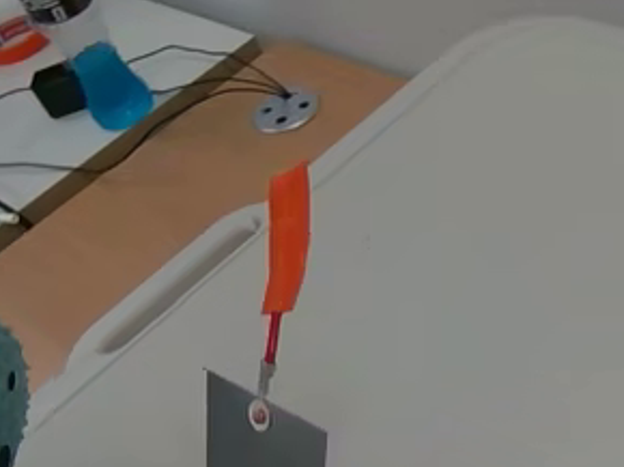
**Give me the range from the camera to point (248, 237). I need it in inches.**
The depth is 18 in.

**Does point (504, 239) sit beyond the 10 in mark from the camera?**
yes

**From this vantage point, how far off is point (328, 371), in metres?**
Roughly 0.37 m from the viewpoint.

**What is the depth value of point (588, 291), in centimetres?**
It's 36 cm away.

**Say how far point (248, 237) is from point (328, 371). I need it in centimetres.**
Straight line: 11 cm.

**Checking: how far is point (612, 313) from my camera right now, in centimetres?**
35 cm.

